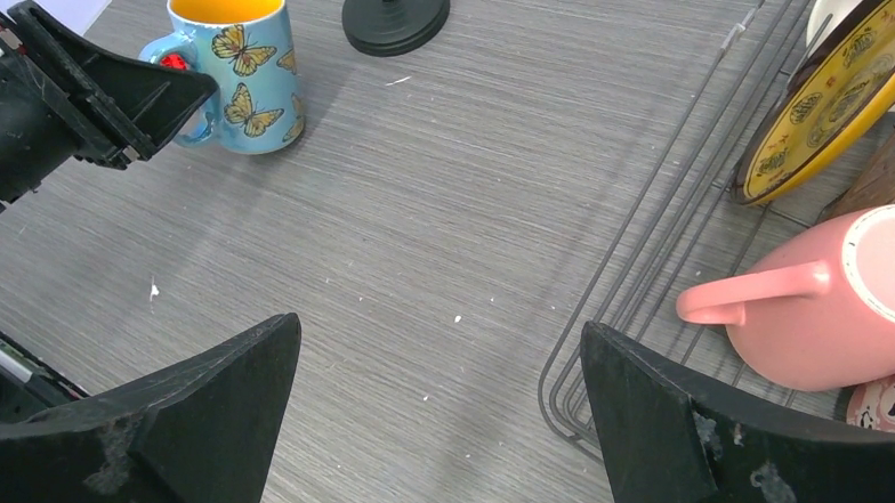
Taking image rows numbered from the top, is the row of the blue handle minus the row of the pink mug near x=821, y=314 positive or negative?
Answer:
Negative.
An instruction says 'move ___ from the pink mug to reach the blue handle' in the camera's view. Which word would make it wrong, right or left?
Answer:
Right.
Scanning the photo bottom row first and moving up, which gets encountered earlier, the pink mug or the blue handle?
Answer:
The pink mug.
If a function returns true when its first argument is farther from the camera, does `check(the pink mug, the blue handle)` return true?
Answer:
No.
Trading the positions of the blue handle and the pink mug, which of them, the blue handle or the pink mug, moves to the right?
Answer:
The blue handle.
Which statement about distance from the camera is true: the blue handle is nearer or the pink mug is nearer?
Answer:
The pink mug is nearer.
